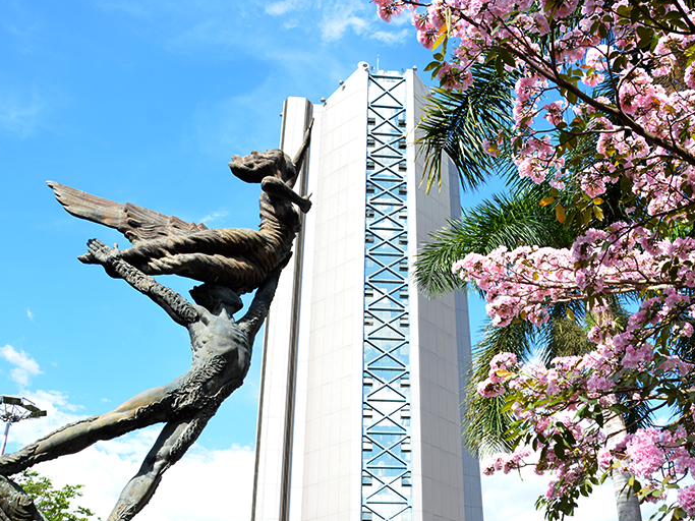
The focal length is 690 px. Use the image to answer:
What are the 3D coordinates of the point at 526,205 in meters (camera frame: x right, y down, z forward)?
(3.25, -1.01, 12.22)

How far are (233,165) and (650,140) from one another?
4201mm

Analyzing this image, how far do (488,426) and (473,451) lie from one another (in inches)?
63.1

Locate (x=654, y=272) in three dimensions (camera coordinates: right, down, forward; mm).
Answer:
(2442, 92, 5251)

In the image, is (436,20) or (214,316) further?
(214,316)

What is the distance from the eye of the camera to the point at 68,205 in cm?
614

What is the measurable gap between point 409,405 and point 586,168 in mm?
29723

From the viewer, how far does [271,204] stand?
21.8ft

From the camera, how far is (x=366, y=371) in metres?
33.8

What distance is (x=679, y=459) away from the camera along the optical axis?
370cm

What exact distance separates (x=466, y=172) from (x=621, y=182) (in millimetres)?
5166

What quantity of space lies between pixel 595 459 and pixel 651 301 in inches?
44.8

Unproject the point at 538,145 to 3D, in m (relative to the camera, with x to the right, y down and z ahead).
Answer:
(1.31, -0.79, 4.59)

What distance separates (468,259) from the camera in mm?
5977

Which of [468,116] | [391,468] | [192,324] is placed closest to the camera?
[192,324]

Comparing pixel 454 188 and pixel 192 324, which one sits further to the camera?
pixel 454 188

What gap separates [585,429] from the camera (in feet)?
17.6

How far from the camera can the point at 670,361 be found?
4.14m

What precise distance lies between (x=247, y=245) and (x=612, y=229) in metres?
3.23

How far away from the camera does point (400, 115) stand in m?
40.9

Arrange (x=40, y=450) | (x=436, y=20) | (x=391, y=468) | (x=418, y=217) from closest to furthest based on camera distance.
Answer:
(x=436, y=20)
(x=40, y=450)
(x=391, y=468)
(x=418, y=217)

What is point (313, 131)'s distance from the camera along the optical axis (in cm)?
4153

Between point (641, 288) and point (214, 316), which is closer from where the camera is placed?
point (641, 288)
